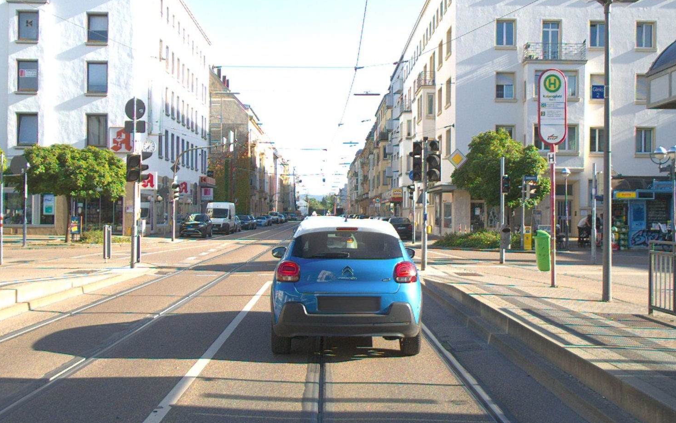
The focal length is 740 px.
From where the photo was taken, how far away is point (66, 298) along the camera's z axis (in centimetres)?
1320

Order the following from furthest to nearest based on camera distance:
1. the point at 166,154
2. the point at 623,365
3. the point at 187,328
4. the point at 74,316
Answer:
the point at 166,154 → the point at 74,316 → the point at 187,328 → the point at 623,365

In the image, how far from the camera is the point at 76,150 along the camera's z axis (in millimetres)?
37899

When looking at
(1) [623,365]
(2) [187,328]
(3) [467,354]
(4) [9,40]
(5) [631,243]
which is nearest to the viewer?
(1) [623,365]

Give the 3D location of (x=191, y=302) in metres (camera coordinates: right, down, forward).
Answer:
(-2.56, 1.51, 13.00)

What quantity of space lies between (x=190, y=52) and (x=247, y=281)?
50.3 metres

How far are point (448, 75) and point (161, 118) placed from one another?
1930 centimetres

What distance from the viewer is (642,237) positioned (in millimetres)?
37099

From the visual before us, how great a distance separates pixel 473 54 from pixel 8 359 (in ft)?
138

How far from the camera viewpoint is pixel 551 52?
47177mm

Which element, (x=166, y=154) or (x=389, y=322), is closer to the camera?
(x=389, y=322)

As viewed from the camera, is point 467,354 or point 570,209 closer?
point 467,354

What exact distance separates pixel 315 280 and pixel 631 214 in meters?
33.0

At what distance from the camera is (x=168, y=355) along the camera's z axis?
8.06m

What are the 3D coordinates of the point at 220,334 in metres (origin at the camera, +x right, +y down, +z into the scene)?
(-1.48, 1.48, 9.37)

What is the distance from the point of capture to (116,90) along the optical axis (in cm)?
4643

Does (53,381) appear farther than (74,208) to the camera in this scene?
No

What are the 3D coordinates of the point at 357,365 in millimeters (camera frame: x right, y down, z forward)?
(199, 1506, 7593)

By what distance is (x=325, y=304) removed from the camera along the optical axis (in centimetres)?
763

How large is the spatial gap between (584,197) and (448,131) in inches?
389

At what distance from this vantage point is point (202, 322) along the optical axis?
10462 mm

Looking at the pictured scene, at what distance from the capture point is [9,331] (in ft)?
31.9

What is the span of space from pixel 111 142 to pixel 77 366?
40.6 m
